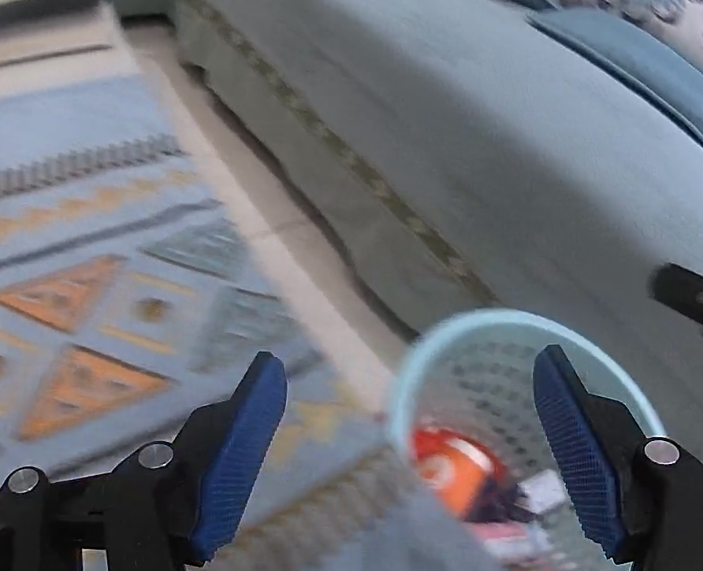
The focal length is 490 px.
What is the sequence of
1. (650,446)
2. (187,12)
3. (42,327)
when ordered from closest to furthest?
(650,446)
(42,327)
(187,12)

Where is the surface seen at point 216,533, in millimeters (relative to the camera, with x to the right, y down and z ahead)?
(-24, 42, 73)

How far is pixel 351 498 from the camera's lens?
21.6 cm

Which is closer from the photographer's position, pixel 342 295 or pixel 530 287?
pixel 530 287

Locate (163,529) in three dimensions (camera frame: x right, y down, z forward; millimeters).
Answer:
(-29, 37, 63)

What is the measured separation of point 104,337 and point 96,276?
4.1 centimetres

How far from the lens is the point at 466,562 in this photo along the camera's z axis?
0.205 m

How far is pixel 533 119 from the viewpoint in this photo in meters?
0.529

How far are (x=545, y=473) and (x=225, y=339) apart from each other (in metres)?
0.381

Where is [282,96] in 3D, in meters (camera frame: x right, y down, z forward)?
(-0.132, -0.341, 0.834)

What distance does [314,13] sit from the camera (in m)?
0.698

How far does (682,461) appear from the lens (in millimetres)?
66

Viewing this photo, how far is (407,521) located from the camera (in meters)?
0.214

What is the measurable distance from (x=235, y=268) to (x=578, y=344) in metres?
0.318

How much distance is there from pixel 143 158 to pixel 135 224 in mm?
66

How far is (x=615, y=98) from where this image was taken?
0.633 metres

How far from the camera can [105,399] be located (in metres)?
0.211

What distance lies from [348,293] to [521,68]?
45.6 cm

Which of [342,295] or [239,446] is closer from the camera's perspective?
[239,446]

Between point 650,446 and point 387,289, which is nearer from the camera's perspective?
point 650,446

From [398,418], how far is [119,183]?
0.247m

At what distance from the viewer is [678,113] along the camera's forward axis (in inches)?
25.59

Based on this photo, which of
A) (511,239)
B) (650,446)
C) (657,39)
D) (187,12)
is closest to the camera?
(650,446)
